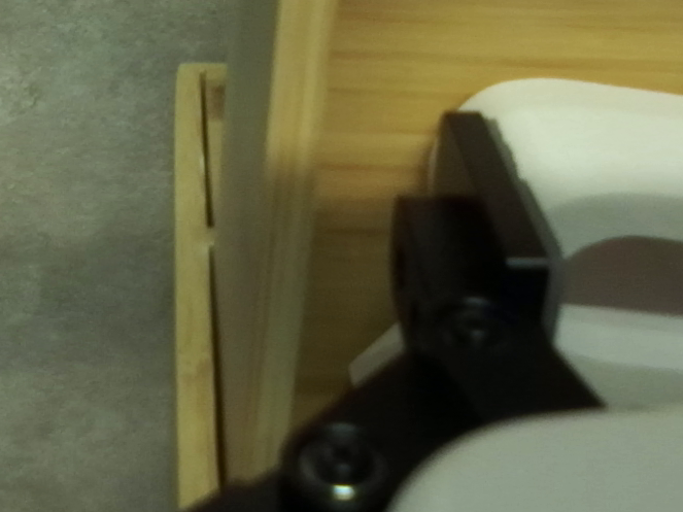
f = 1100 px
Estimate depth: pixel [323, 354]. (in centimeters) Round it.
21cm.
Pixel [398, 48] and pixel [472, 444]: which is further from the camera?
Pixel [398, 48].
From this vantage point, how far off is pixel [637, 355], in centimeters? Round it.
18cm.
